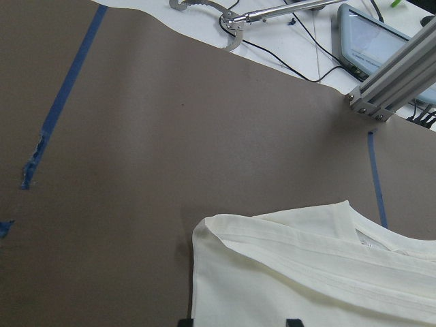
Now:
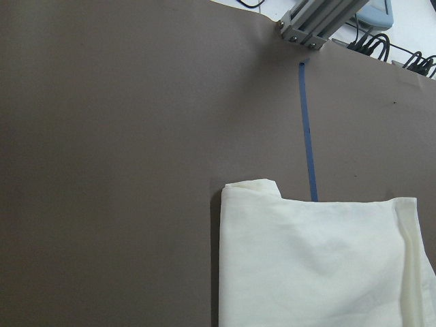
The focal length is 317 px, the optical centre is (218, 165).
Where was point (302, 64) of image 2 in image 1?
[371, 133]
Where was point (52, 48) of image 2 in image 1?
[159, 106]
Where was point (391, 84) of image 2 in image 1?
out of view
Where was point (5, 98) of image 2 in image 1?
[120, 144]
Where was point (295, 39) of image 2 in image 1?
[364, 110]
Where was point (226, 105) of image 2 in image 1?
[303, 165]
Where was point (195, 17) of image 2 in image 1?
[275, 87]
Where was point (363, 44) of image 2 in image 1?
[421, 119]
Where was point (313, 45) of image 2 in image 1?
[381, 117]
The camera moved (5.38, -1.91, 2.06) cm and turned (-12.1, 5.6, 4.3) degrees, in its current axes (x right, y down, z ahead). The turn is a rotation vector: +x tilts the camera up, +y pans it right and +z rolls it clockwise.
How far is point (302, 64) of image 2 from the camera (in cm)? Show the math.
Same point in image 1: (371, 133)
Lens distortion: small
Corrected for the turn = (371, 133) rotated by (12.1, -5.6, -4.3) degrees = (335, 55)
Disparity in x = 335 - 302 = 33 px
Pixels from centre = 335 - 218 = 117 px
Depth = (focal length × move right - pixels from centre × move ahead) / disparity = (317 × 5.38 - 117 × 2.06) / 33 = (1705.46 - 241.02) / 33 = 1464.44 / 33 = 44.4 cm
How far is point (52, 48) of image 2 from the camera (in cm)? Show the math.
Same point in image 1: (159, 106)
Lens distortion: small
Corrected for the turn = (159, 106) rotated by (12.1, -5.6, -4.3) degrees = (114, 37)
Disparity in x = 114 - 52 = 62 px
Pixels from centre = 114 - 218 = -104 px
Depth = (focal length × move right - pixels from centre × move ahead) / disparity = (317 × 5.38 - (-104) × 2.06) / 62 = (1705.46 - (-214.24)) / 62 = 1919.7 / 62 = 31.0 cm
